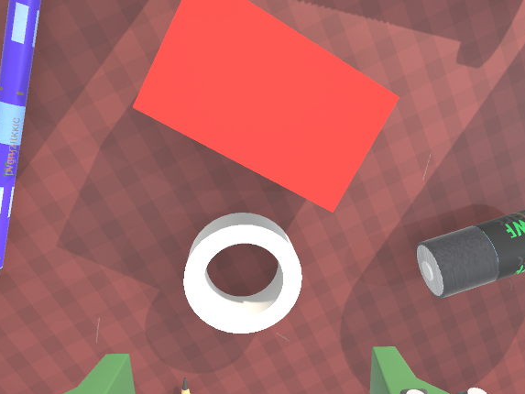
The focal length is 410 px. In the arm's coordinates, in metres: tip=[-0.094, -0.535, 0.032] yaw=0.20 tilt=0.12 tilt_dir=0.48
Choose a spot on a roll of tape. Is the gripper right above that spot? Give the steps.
Roll of tape: pixel (245, 307)
Where the gripper would land: (245, 287)
Error right in the picture: about 0.000 m
Error up in the picture: about -0.005 m
Picture right, in the arm's axes = (cos(yaw), sin(yaw)) = (cos(0.20), sin(0.20)) = (0.980, 0.199)
Picture up, in the arm's axes = (-sin(yaw), cos(yaw)) = (-0.199, 0.980)
Move = error right * picture right + error up * picture up = 0.000 * (0.980, 0.199) + (-0.005) * (-0.199, 0.980) = (0.001, -0.005) m
New position = tip + move = (-0.094, -0.535) + (0.001, -0.005) = (-0.093, -0.540) m
Distance to move = sqrt(0.001^2 + (-0.005)^2) = 0.005 m
Lined up (within 0.02 m)? 0.005 < 0.02, so yes
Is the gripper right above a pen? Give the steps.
Pen: pixel (12, 107)
Where the gripper would land: (245, 287)
Error right in the picture: about -0.079 m
Error up in the picture: about 0.080 m
Picture right, in the arm's axes = (cos(yaw), sin(yaw)) = (cos(0.20), sin(0.20)) = (0.980, 0.199)
Picture up, in the arm's axes = (-sin(yaw), cos(yaw)) = (-0.199, 0.980)
Move = error right * picture right + error up * picture up = -0.079 * (0.980, 0.199) + 0.080 * (-0.199, 0.980) = (-0.093, 0.063) m
New position = tip + move = (-0.094, -0.535) + (-0.093, 0.063) = (-0.187, -0.472) m
Distance to move = sqrt((-0.093)^2 + 0.063^2) = 0.112 m
Lined up (within 0.02 m)? 0.112 >= 0.02, so no
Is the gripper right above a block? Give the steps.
Block: pixel (265, 97)
Where the gripper would land: (245, 287)
Error right in the picture: about 0.009 m
Error up in the picture: about 0.082 m
Picture right, in the arm's axes = (cos(yaw), sin(yaw)) = (cos(0.20), sin(0.20)) = (0.980, 0.199)
Picture up, in the arm's axes = (-sin(yaw), cos(yaw)) = (-0.199, 0.980)
Move = error right * picture right + error up * picture up = 0.009 * (0.980, 0.199) + 0.082 * (-0.199, 0.980) = (-0.007, 0.082) m
New position = tip + move = (-0.094, -0.535) + (-0.007, 0.082) = (-0.101, -0.453) m
Distance to move = sqrt((-0.007)^2 + 0.082^2) = 0.082 m
Lined up (within 0.02 m)? 0.082 >= 0.02, so no
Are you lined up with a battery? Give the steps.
Battery: pixel (484, 253)
Where the gripper would land: (245, 287)
Error right in the picture: about 0.100 m
Error up in the picture: about 0.019 m
Picture right, in the arm's axes = (cos(yaw), sin(yaw)) = (cos(0.20), sin(0.20)) = (0.980, 0.199)
Picture up, in the arm's axes = (-sin(yaw), cos(yaw)) = (-0.199, 0.980)
Move = error right * picture right + error up * picture up = 0.100 * (0.980, 0.199) + 0.019 * (-0.199, 0.980) = (0.094, 0.039) m
New position = tip + move = (-0.094, -0.535) + (0.094, 0.039) = (0.000, -0.496) m
Distance to move = sqrt(0.094^2 + 0.039^2) = 0.102 m
Lined up (within 0.02 m)? 0.102 >= 0.02, so no
